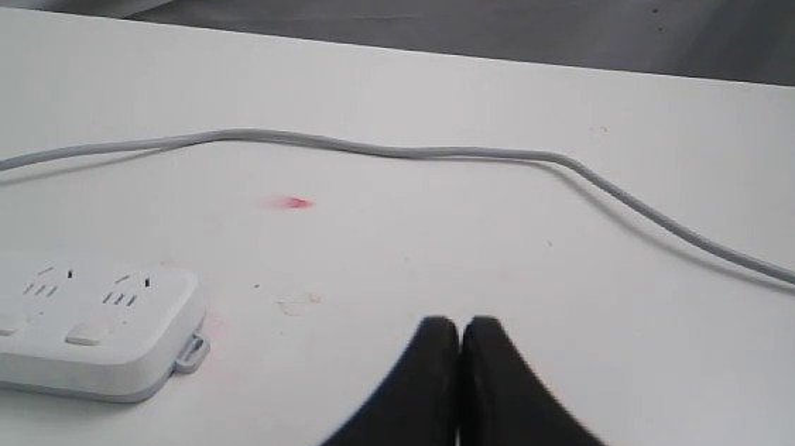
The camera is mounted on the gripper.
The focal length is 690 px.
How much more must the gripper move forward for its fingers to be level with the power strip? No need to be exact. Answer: about 19 cm
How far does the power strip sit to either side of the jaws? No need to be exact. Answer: left: 17 cm
